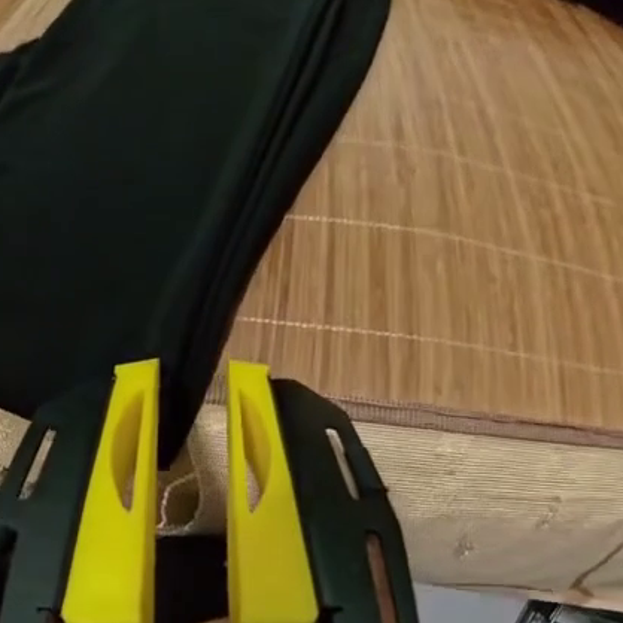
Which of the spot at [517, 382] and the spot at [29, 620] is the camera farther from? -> spot at [517, 382]
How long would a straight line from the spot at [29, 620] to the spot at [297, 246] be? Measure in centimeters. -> 19.7
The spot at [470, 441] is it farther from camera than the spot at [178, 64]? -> No
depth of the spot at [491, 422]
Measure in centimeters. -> 19.3
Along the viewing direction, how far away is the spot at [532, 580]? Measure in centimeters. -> 20.7
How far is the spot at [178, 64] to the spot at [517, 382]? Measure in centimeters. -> 28.2
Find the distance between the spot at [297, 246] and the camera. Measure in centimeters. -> 21.8
